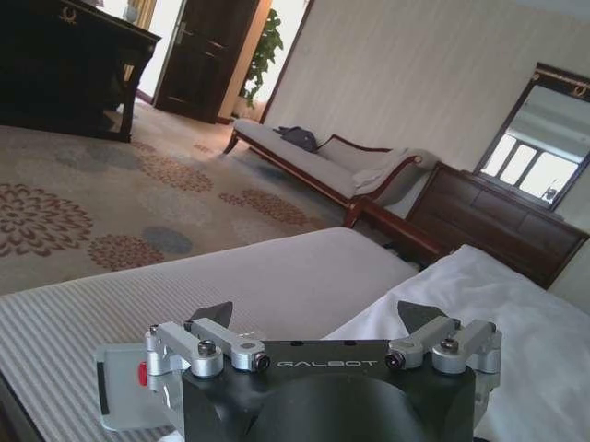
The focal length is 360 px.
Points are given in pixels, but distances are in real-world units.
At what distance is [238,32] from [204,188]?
270.6 centimetres

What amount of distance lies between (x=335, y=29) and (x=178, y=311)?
152.54 inches

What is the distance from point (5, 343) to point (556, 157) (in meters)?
3.550

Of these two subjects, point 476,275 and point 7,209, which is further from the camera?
point 7,209

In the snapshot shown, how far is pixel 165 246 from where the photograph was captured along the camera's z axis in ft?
5.574

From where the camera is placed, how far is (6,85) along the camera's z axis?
2132mm

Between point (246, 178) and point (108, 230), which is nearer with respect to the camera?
point (108, 230)

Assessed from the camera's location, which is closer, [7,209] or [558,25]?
[7,209]

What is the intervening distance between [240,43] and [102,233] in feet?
11.801

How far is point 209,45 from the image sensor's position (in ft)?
13.906

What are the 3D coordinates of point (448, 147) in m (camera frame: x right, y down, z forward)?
(1.388, -0.718, 3.337)

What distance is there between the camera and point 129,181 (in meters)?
2.143

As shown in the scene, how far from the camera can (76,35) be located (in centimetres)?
216.3

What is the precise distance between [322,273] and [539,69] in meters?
2.937

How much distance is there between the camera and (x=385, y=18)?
353.1 centimetres

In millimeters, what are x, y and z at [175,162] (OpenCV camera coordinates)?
(-936, -487, 2792)

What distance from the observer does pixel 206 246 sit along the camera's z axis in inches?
73.70

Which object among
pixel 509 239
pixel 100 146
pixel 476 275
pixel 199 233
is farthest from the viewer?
pixel 509 239

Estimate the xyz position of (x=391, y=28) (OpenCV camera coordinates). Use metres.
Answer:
(0.911, -1.923, 3.513)

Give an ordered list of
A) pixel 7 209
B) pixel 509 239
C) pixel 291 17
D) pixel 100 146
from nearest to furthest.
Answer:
pixel 7 209, pixel 100 146, pixel 509 239, pixel 291 17

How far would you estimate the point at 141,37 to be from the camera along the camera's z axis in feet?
7.753

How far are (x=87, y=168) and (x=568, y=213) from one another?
3495 millimetres

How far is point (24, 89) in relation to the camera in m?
2.221
